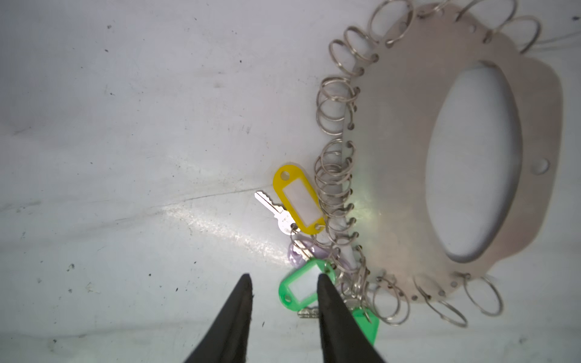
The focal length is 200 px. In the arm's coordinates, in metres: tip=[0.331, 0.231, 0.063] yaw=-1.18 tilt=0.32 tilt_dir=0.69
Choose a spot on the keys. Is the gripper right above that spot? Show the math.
Keys: at (273, 209)
Where the gripper would land: (288, 233)
Gap right in the image ≈ -0.010 m
Gap up in the image ≈ 0.017 m
Image right, in the arm's axes = (cos(yaw), sin(yaw)) = (cos(-1.18), sin(-1.18)) = (0.381, -0.925)
Image up, in the arm's axes = (-sin(yaw), cos(yaw)) = (0.925, 0.381)
Move = gap right × image right + gap up × image up = -0.010 × (0.381, -0.925) + 0.017 × (0.925, 0.381) = (0.012, 0.016) m
New position = tip + move = (0.331, 0.231) + (0.012, 0.016) = (0.343, 0.247) m
Length of the move = √(0.012² + 0.016²) = 0.02000 m
Lined up (within 0.02 m)? 0.02000 ≥ 0.02, so no
